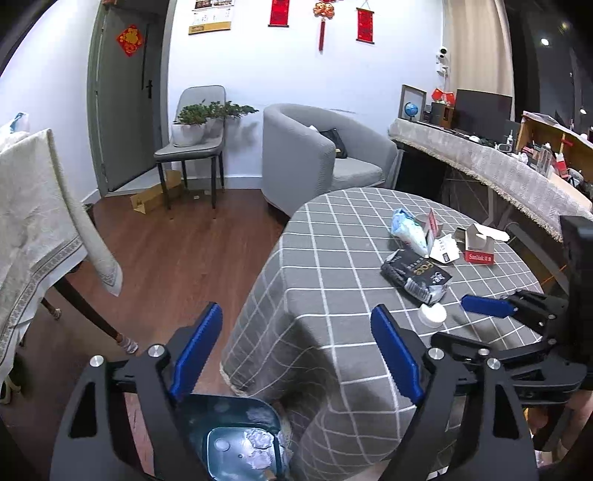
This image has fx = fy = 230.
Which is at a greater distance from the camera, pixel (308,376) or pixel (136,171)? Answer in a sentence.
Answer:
Pixel (136,171), it's more distant.
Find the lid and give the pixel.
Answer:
(432,315)
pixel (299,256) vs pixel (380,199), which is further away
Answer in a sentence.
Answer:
Pixel (380,199) is deeper.
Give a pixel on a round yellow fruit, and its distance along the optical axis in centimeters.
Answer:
This photo doesn't show any round yellow fruit.
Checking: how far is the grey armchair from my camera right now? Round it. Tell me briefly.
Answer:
Close to 88 cm.
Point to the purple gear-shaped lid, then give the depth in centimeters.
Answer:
This image doesn't seem to have a purple gear-shaped lid in it.
